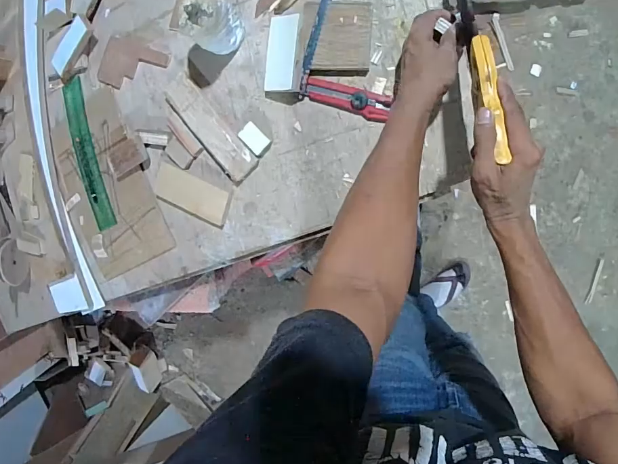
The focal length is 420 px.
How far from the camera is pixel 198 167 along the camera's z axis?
1.992 feet

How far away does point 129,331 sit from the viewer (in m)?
1.467

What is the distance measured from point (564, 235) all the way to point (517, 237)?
1.013 m

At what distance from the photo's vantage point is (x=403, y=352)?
69.4 centimetres

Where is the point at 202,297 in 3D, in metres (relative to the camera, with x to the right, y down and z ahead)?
(-0.204, 0.121, 0.762)

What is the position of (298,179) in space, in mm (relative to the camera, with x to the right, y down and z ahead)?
(-15, -72, 582)

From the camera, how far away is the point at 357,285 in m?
0.339

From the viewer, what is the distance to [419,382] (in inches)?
24.51

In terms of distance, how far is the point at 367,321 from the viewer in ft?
0.985

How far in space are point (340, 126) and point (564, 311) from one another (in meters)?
0.367

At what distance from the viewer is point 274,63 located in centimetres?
52.8

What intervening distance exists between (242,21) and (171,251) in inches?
14.06

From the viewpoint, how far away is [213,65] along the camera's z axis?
0.564m

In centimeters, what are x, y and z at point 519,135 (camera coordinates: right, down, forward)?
(19.6, -9.1, 35.1)

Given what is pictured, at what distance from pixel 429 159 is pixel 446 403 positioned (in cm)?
37.0

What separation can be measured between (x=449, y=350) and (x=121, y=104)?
2.587ft

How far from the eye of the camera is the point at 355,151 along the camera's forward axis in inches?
21.93

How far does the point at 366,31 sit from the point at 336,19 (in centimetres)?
4.5
